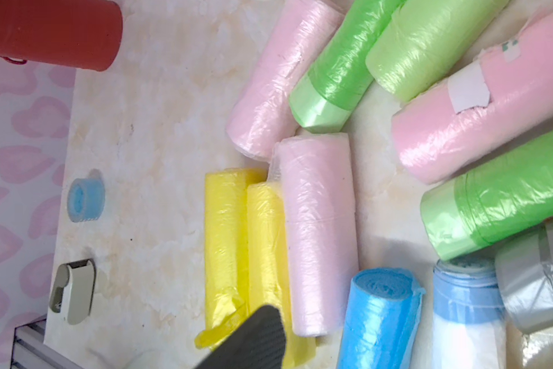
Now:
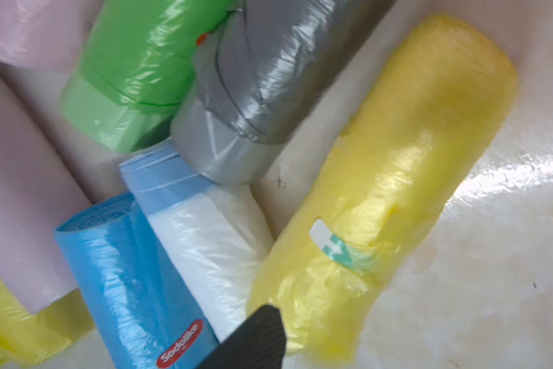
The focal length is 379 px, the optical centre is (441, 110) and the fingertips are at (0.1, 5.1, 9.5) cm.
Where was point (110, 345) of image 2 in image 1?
out of view
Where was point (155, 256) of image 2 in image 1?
[406, 342]
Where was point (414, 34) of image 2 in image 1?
out of view
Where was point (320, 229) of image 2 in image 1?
out of view
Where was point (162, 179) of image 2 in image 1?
[474, 300]
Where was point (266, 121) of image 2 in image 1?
out of view
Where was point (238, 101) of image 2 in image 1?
out of view
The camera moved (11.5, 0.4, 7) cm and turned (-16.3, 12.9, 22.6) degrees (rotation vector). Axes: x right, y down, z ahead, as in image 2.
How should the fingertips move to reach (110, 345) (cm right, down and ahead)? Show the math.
Same point in image 1: out of view, so can't triangulate
Depth by eye ≈ 21.0 cm
Right of the camera ≈ -18.4 cm
Down from the camera ≈ 12.2 cm
Offset = (right, down, depth) - fingertips = (-18.4, 12.2, 21.0) - (0.1, 5.1, 9.5) = (-18.5, 7.1, 11.5) cm
If I closed now, would that point be between the fingertips? no
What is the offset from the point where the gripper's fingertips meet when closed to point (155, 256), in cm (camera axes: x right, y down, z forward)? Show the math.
Same point in image 1: (406, 342)
Lens distortion: small
Corrected for the turn = (406, 342) rotated by (16.3, -12.9, -22.6) degrees = (393, 230)
Parallax in x = 393 - 155 = 238 px
Pixels from centre = 393 - 441 = -48 px
Depth = (focal length × move right - pixels from centre × move ahead) / parallax = (379 × 11.5 - (-48) × 7) / 238 = (4358.5 - (-336)) / 238 = 4694.5 / 238 = 19.7 cm
Right of the camera ≈ -14.9 cm
Down from the camera ≈ 7.1 cm
Offset = (right, down, depth) - fingertips = (-14.9, 7.1, 19.7) - (0.1, 5.1, 9.5) = (-15.0, 2.0, 10.2) cm
If I closed now, would that point be between the fingertips? no
